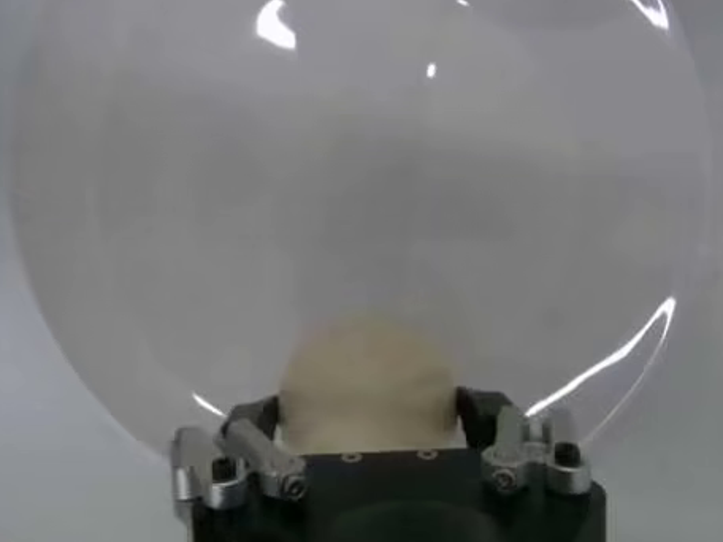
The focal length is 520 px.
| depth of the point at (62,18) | 23.3 centimetres |
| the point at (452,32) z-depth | 26.0 centimetres |
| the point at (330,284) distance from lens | 25.2 centimetres |
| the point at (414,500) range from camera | 14.2 centimetres |
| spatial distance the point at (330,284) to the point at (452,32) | 13.7 centimetres |
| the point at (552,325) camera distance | 26.5 centimetres |
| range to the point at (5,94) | 23.5 centimetres |
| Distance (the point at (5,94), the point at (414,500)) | 24.8 centimetres |
